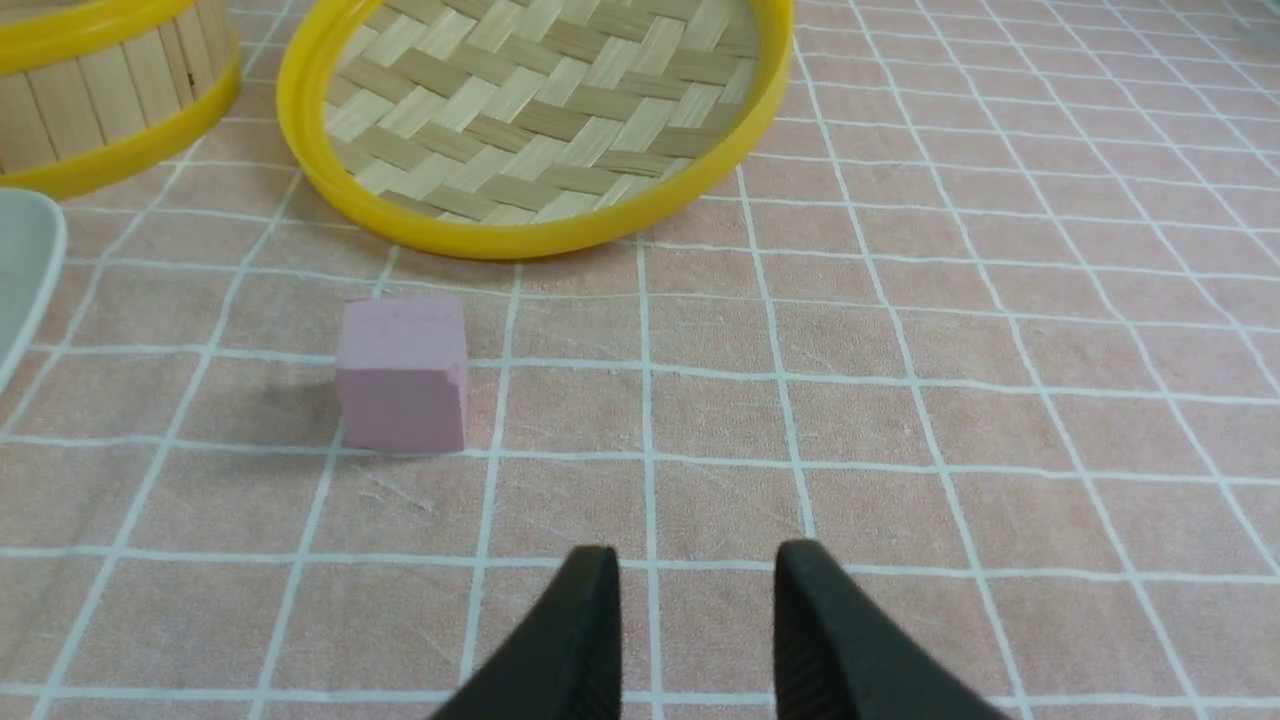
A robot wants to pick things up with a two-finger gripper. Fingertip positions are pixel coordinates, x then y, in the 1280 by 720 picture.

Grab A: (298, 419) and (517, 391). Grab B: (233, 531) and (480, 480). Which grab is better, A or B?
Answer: A

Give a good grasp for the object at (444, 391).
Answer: [[314, 397], [502, 394]]

